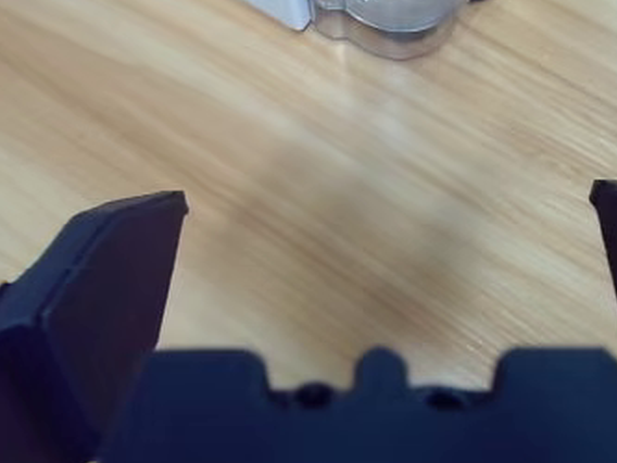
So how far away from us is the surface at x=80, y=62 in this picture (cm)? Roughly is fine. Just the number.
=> 30
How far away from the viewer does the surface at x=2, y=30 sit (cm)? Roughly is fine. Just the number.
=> 31
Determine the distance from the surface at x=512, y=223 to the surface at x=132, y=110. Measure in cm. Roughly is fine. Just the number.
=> 20
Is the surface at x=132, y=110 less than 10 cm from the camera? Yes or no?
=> No.
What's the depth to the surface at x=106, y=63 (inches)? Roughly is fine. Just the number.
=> 12
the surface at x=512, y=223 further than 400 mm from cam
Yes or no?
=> No.
